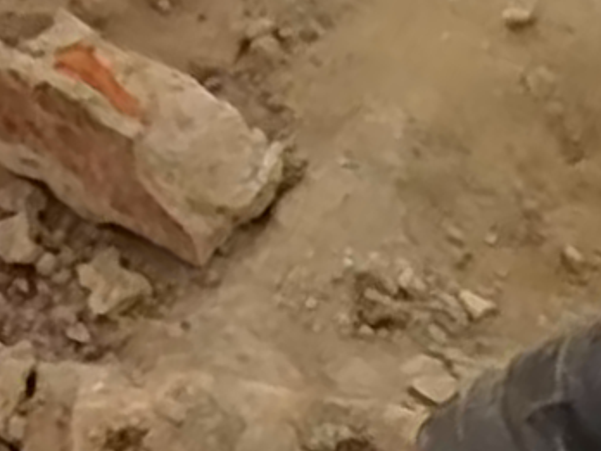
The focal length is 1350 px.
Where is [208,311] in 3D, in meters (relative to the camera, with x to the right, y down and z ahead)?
(-0.060, 0.056, 0.868)

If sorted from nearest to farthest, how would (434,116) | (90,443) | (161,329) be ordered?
1. (90,443)
2. (161,329)
3. (434,116)

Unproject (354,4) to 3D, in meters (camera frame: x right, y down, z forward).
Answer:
(0.042, -0.169, 1.044)

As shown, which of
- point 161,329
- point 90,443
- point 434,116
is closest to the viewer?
point 90,443

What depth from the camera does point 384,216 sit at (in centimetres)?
90.1

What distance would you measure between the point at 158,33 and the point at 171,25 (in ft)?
0.043

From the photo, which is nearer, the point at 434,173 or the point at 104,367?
the point at 104,367

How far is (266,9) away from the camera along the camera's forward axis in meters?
1.047

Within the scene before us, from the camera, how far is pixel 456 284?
891mm

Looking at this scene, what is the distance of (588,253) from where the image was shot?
92.8cm

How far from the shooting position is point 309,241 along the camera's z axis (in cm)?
89.3

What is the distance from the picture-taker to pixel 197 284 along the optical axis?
0.900 m

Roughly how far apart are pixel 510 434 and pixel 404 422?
242mm

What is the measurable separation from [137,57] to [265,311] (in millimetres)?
243

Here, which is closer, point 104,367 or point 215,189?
point 104,367

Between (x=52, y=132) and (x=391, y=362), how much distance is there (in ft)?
0.910

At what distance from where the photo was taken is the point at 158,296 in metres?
0.895

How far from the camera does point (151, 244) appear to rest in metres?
0.922

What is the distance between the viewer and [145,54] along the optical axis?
1.020m

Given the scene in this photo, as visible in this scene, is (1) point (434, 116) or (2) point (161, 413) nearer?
(2) point (161, 413)

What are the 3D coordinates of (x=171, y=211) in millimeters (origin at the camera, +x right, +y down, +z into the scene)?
(-86, -9, 897)

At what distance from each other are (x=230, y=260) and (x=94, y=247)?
96 millimetres

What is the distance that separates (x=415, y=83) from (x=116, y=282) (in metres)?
0.262
